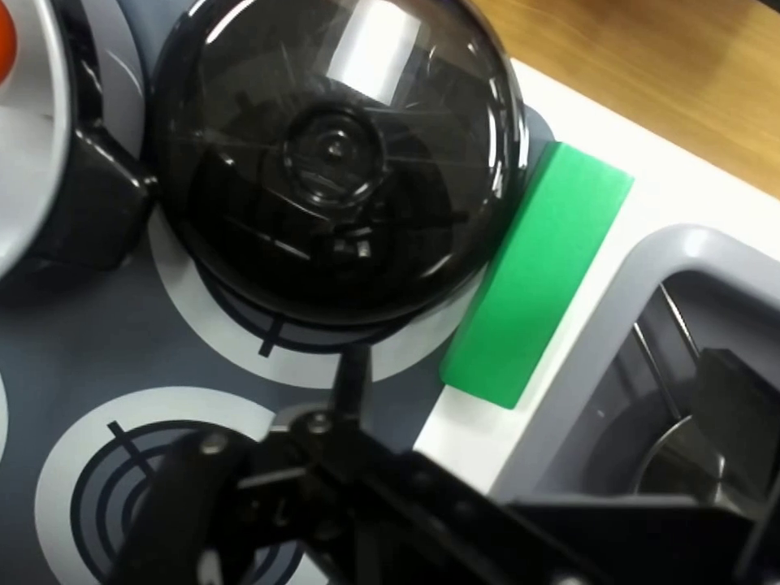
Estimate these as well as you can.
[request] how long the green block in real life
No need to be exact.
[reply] 89 millimeters
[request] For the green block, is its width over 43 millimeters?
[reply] Nope
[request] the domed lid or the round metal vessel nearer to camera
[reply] The domed lid
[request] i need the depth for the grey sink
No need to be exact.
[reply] 220 millimeters
